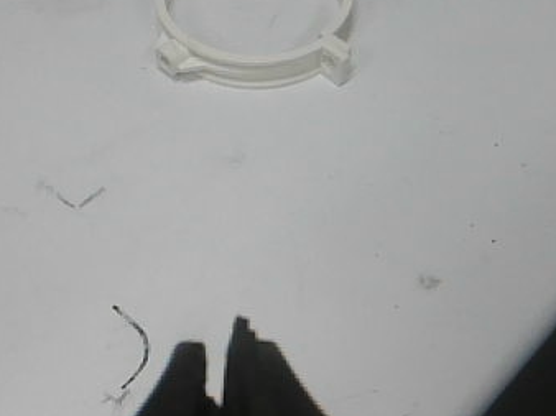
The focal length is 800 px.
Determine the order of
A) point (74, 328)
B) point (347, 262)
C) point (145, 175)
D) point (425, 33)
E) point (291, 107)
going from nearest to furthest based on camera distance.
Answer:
point (74, 328)
point (347, 262)
point (145, 175)
point (291, 107)
point (425, 33)

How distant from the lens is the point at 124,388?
0.352m

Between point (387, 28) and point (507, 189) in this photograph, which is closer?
point (507, 189)

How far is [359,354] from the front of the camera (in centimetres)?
36.6

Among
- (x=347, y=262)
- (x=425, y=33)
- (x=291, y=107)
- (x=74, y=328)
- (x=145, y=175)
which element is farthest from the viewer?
(x=425, y=33)

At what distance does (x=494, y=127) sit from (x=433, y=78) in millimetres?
47

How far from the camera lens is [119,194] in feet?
1.356

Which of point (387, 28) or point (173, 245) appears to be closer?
point (173, 245)

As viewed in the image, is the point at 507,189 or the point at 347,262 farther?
the point at 507,189

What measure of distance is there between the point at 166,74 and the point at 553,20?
23.3 centimetres

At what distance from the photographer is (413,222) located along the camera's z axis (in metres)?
0.409

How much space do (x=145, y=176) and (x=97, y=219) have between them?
3.5 centimetres

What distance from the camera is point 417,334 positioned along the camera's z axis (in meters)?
0.373

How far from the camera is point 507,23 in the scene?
1.622 ft

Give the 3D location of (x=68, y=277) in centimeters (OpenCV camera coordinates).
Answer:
(-10.1, 3.3, 38.4)

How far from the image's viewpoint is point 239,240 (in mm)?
400

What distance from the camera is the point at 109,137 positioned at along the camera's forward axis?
435 millimetres

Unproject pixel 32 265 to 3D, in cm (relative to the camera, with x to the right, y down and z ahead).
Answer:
(-12.0, 2.8, 38.7)

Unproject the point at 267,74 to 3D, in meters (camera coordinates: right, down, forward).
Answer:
(-0.006, -0.075, 0.455)

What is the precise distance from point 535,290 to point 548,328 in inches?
0.75

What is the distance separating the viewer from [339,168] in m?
0.428

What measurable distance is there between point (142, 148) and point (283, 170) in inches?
3.04

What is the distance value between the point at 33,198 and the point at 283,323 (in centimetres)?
14.6
